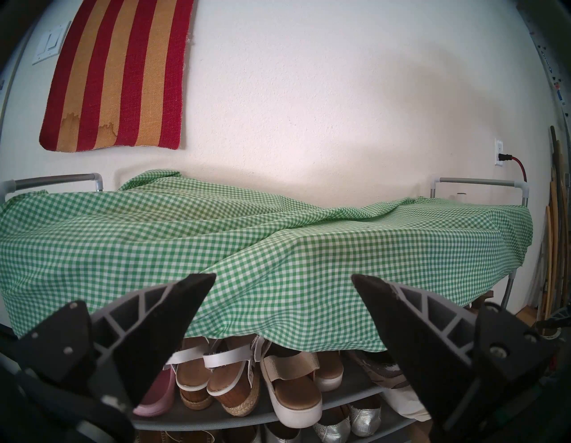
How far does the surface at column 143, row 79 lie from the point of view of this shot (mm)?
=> It's about 419 mm away.
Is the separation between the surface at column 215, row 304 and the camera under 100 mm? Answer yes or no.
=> no
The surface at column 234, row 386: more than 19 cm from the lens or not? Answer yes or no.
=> yes
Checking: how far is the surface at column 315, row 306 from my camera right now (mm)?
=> Depth: 193 mm.
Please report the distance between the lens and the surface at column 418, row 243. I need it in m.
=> Estimated at 0.223 m.
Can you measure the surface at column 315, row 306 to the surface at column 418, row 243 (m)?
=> approx 0.132 m
